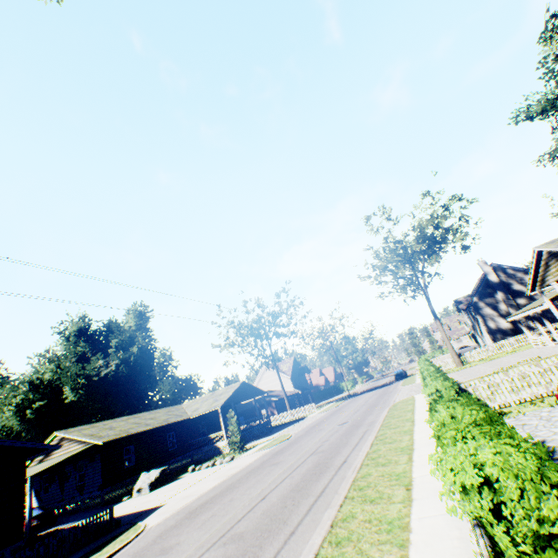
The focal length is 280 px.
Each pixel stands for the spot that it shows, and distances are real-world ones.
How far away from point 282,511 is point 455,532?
18.5 feet

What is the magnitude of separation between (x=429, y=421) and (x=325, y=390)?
2673 inches

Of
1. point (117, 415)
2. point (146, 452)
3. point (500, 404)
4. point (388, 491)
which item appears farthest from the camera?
point (117, 415)

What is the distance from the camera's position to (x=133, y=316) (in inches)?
1937

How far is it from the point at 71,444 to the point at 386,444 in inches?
1094

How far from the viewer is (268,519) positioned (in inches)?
338

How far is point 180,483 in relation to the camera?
2023cm

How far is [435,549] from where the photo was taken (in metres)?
4.71

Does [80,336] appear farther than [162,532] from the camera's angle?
Yes

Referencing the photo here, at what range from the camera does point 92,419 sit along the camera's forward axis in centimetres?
4397

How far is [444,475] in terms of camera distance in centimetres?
350

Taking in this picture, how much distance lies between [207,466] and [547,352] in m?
28.7

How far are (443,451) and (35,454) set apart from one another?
20.0 metres

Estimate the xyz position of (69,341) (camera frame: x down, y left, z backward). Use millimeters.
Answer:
(10830, 36427, -48469)

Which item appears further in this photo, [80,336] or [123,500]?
[80,336]

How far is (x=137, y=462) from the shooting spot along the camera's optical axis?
25.5 metres

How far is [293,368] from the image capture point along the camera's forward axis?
64.9 metres

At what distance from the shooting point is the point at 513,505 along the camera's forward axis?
8.98ft

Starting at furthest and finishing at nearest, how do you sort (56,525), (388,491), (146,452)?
(146,452)
(56,525)
(388,491)

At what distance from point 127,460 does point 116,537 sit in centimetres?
2792

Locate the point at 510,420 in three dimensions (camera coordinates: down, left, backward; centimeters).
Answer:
(501, -818, -986)

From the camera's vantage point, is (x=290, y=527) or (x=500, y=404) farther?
(x=500, y=404)

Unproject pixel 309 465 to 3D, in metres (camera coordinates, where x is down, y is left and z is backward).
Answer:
(8.78, -1.42, -13.16)
